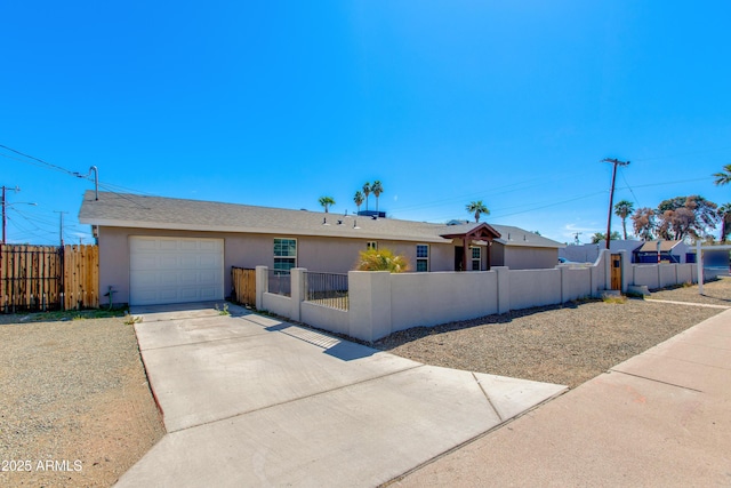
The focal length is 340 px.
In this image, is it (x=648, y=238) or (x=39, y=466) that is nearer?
(x=39, y=466)

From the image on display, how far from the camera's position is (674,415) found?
3.70 meters

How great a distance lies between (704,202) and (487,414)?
244 feet

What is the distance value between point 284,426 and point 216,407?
39.1 inches

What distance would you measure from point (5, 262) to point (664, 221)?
256ft

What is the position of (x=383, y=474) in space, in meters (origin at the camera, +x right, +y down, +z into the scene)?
(0.14, 1.81, 2.68)

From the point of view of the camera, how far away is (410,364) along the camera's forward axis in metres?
5.51

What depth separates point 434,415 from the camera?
369 cm

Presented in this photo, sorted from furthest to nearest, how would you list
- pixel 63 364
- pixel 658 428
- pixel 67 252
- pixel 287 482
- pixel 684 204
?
pixel 684 204
pixel 67 252
pixel 63 364
pixel 658 428
pixel 287 482

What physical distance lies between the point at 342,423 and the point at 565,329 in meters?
6.81

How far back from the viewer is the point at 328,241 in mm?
15234

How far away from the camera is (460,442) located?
3.15 m

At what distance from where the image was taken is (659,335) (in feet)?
25.2

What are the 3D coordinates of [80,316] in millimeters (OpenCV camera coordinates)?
(-7759, 1959, 9320)

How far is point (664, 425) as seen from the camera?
11.4 ft

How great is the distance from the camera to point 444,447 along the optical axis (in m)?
3.07

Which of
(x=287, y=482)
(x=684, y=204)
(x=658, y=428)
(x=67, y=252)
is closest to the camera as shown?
(x=287, y=482)

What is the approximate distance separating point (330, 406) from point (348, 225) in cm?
1328

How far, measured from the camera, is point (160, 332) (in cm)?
754

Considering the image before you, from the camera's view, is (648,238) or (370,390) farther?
(648,238)

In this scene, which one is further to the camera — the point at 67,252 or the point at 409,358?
the point at 67,252

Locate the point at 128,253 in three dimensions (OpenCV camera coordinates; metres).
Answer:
(-7.62, 0.29, 11.00)

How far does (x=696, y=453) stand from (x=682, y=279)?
2454 cm
